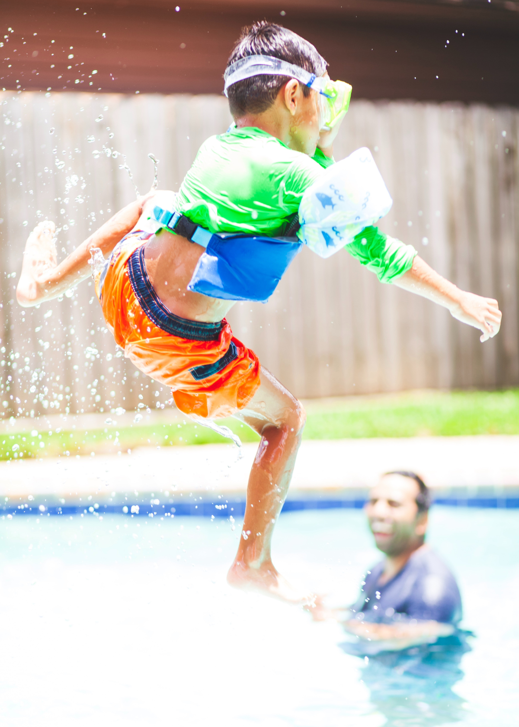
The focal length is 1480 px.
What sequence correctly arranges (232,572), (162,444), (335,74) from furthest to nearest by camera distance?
(335,74), (162,444), (232,572)

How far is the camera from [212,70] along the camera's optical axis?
1426 centimetres

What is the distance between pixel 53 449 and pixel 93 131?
11.9 ft

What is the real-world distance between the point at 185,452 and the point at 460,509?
2415 mm

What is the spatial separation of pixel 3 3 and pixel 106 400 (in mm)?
3889

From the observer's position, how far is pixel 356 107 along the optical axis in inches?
603

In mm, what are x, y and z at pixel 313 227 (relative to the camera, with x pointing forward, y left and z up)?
(4078, -149, 376)

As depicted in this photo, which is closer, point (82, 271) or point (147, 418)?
point (82, 271)

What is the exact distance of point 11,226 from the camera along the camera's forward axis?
539 inches

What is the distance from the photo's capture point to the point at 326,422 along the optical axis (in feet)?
43.0

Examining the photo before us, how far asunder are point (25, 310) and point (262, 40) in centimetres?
951

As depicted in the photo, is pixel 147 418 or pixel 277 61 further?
pixel 147 418

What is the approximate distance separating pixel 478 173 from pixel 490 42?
141 centimetres

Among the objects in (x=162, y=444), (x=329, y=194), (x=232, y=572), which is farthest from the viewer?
(x=162, y=444)

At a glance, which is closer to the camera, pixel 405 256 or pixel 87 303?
pixel 405 256

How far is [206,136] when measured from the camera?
47.8ft

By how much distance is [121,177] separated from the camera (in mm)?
14141

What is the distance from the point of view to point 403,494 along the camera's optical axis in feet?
22.4

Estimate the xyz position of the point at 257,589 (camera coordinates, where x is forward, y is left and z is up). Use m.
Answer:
(5.17, 0.01, -0.79)

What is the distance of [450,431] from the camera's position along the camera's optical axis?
12336 mm

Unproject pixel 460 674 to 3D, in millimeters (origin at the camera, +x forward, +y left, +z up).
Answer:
(7023, -957, -1480)

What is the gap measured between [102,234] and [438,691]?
281 cm

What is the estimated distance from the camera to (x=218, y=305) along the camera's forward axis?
188 inches
